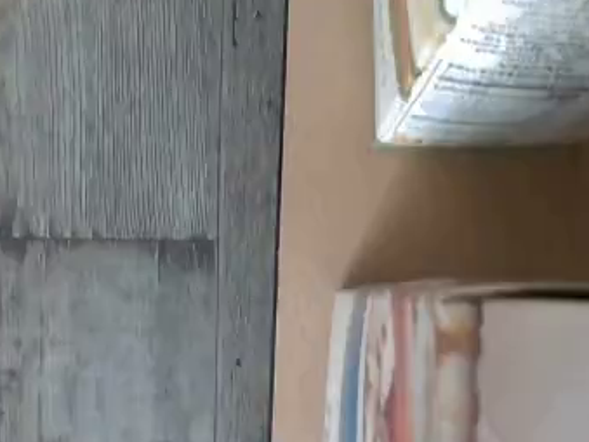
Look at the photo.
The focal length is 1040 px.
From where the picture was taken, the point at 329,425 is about 28.9 centimetres away.
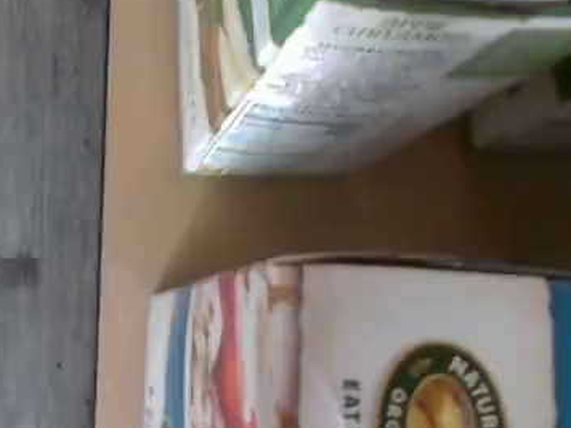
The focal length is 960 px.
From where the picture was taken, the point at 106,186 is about 35.7 centimetres away.
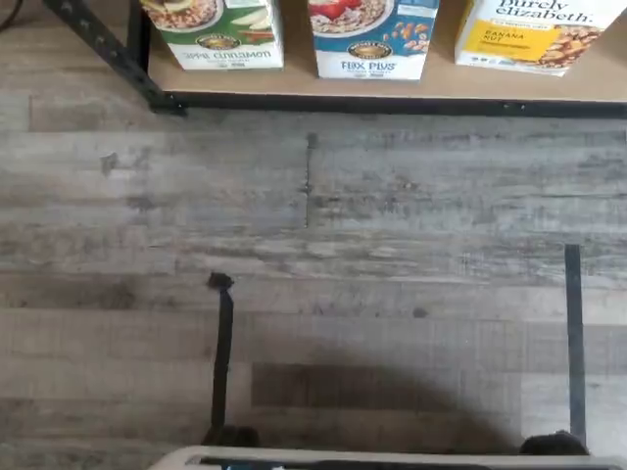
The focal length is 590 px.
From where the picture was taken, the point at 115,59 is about 65.0 centimetres away.
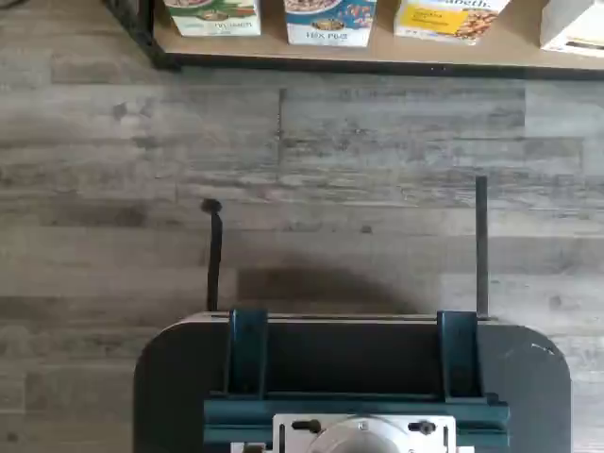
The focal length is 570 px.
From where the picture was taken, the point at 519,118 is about 98.3 centimetres away.
